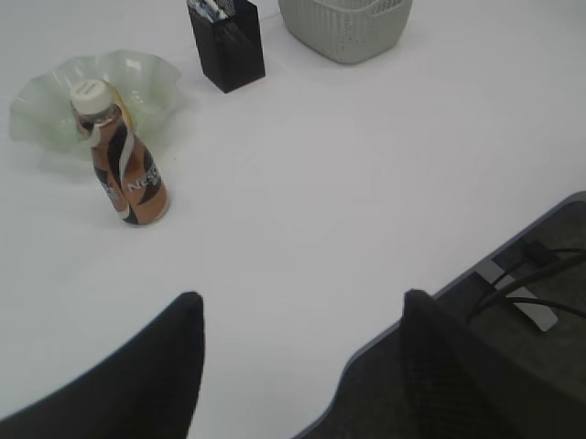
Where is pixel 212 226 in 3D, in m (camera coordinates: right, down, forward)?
(-0.090, 0.024, 0.500)

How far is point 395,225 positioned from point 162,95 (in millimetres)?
369

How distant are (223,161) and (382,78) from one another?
0.270 metres

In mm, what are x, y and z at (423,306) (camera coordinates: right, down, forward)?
(30, 24, 105)

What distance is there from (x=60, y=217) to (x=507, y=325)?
3.459ft

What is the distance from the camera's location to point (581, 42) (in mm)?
685

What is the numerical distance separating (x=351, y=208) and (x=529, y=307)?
2.823 ft

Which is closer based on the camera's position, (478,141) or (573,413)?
(573,413)

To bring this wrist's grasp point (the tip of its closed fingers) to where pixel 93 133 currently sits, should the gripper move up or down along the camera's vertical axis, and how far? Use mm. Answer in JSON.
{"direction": "up", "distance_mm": 97}

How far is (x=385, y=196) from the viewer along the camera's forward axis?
0.512 metres

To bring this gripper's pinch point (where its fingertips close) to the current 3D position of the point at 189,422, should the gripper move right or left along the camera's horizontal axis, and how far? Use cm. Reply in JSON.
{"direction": "left", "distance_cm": 2.6}

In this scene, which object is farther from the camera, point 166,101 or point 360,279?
point 166,101

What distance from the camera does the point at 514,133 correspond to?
22.25 inches

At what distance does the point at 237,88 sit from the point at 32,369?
44.1cm

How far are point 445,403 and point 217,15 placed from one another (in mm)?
619

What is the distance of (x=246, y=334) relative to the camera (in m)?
0.416

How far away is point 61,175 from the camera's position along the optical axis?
57.0 centimetres

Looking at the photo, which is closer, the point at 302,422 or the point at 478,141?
the point at 302,422

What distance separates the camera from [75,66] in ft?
2.119

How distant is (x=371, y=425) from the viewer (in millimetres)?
1019

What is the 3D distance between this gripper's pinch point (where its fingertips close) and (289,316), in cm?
31.2

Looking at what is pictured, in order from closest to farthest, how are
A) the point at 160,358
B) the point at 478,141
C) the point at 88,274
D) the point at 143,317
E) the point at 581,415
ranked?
the point at 581,415
the point at 160,358
the point at 143,317
the point at 88,274
the point at 478,141

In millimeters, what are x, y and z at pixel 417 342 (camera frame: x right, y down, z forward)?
(28, 31, 103)

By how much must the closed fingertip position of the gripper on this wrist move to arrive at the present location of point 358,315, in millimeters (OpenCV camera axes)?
(58, 71, 301)

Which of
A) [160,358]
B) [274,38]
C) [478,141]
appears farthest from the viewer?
[274,38]

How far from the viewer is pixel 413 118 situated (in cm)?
59.7

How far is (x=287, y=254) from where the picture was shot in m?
0.469
